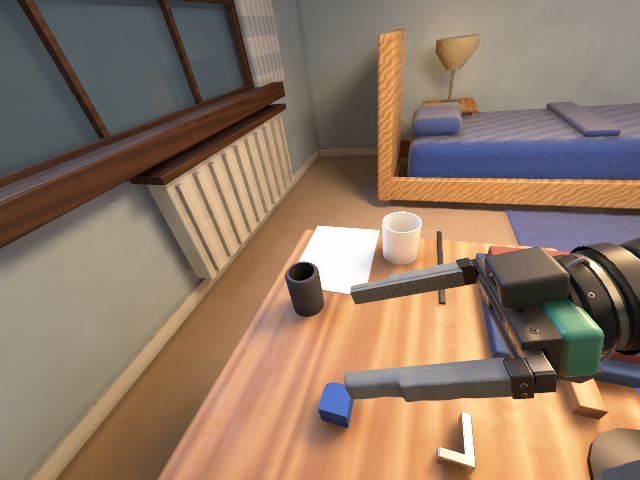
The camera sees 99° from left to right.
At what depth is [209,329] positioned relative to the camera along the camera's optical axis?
1472 millimetres

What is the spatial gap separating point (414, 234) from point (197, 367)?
123.7cm

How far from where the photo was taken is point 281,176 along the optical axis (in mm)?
2169

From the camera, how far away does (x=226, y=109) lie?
143.1cm

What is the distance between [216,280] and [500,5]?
3027 millimetres

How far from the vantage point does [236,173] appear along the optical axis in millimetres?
1621

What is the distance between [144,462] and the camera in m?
1.02

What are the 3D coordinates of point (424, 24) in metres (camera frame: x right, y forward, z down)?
(0.910, 2.369, -1.877)

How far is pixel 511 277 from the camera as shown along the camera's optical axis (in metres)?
0.17

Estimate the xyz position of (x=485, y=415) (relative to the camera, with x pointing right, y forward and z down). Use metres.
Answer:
(0.229, 0.376, 0.243)

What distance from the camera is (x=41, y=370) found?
0.96 m

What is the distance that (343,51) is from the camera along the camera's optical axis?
8.746 feet

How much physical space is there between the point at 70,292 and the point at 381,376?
4.250 feet

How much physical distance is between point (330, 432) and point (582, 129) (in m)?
2.25

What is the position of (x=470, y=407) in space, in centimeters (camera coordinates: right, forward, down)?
(21.4, 38.6, 23.8)

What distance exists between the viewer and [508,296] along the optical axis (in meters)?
0.17

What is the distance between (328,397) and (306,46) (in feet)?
10.50

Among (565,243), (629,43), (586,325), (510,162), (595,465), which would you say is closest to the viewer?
(586,325)

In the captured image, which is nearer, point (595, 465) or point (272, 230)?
point (595, 465)

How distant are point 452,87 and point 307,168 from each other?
1576 mm

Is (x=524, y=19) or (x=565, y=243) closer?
(x=565, y=243)

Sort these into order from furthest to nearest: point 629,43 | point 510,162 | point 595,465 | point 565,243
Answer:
point 629,43 → point 510,162 → point 565,243 → point 595,465
